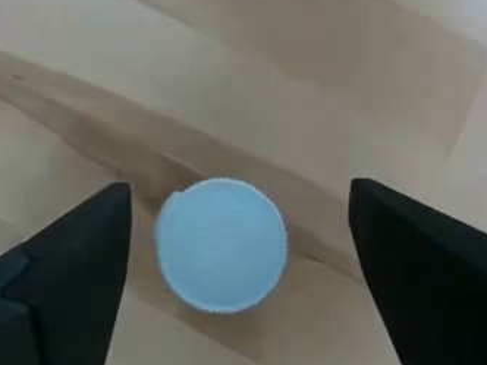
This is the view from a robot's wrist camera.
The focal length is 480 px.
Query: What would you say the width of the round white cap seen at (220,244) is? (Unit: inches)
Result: 1.0 inches
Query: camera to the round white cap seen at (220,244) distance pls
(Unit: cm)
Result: 9.2 centimeters
